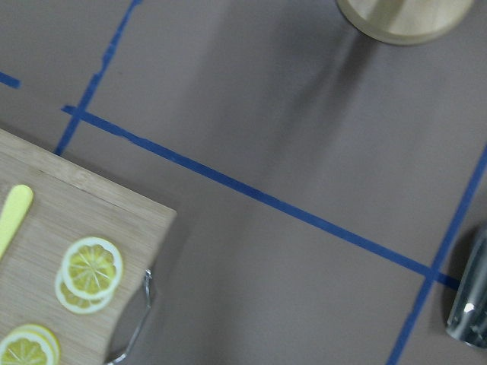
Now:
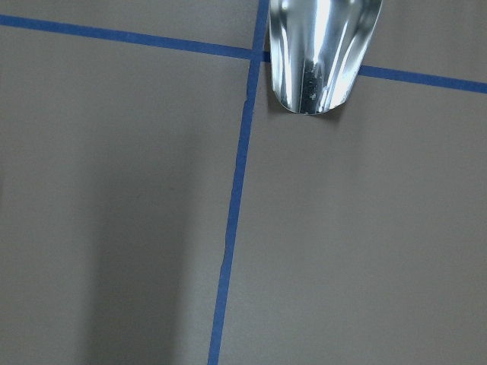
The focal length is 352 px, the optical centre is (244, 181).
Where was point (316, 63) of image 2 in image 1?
out of view
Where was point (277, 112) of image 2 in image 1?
[437, 334]
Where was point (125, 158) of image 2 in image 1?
[284, 333]
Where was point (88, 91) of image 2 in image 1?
[269, 261]
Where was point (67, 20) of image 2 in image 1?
[269, 191]
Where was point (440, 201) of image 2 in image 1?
out of view
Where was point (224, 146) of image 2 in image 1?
[379, 349]
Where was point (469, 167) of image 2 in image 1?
out of view
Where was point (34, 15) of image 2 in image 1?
[240, 178]
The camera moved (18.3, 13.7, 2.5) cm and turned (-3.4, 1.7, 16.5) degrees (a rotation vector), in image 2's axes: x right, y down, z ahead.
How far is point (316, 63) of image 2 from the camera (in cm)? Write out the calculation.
In image 1: out of view, so can't triangulate
Depth ~ 31.2 cm
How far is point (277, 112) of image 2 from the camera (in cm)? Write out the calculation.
In image 1: (437, 334)
Lens distortion: small
Corrected for the turn = (437, 334) rotated by (3.4, -1.7, -16.5) degrees = (451, 251)
Disparity in x = 451 - 277 = 174 px
Pixels from centre = 451 - 244 = 207 px
Depth = (focal length * move right - pixels from centre * move ahead) / disparity = (352 * 18.3 - 207 * 2.5) / 174 = (6441.6 - 517.5) / 174 = 5924.1 / 174 = 34.0 cm
